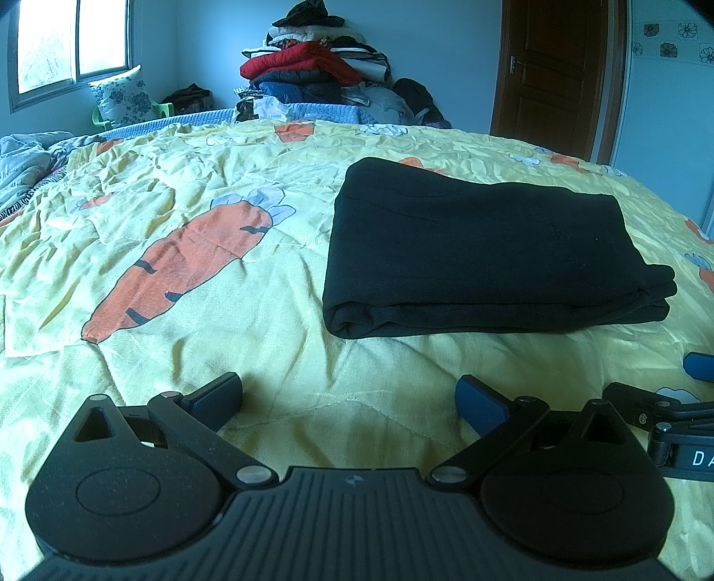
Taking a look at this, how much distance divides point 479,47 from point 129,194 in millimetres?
2494

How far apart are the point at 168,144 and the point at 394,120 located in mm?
1565

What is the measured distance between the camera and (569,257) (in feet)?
0.648

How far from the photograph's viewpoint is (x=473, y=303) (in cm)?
16.6

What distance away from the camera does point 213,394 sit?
112 mm

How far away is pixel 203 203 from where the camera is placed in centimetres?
31.0

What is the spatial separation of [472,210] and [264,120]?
26.70 inches

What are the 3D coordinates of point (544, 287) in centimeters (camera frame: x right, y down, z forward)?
(11.0, -0.6, 17.0)

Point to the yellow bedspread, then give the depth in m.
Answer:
(268, 313), 0.187 m

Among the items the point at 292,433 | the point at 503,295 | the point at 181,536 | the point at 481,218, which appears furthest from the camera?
the point at 481,218

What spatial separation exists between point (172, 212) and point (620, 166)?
1728 mm

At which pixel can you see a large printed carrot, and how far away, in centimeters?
(188,264), 22.6 centimeters

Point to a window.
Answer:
(72, 45)

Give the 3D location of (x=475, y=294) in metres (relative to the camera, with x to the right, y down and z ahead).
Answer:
(0.063, -0.002, 0.165)

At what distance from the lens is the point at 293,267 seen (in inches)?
8.81

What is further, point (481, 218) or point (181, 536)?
point (481, 218)

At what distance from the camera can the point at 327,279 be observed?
0.575ft

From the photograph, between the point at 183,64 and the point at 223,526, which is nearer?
the point at 223,526

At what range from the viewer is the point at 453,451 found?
123 millimetres

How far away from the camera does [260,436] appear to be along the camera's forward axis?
4.95 inches

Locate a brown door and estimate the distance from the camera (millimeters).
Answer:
[554, 76], 1696 millimeters
